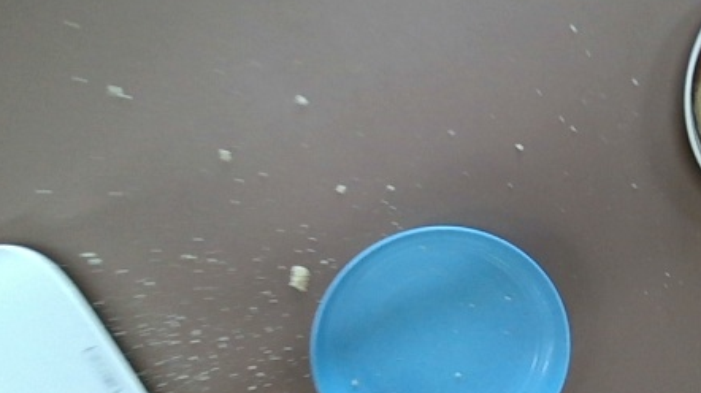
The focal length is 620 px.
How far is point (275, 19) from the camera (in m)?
0.430
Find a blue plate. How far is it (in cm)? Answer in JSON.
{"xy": [441, 347], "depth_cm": 48.8}
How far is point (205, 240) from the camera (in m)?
0.462
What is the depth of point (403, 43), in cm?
44.0
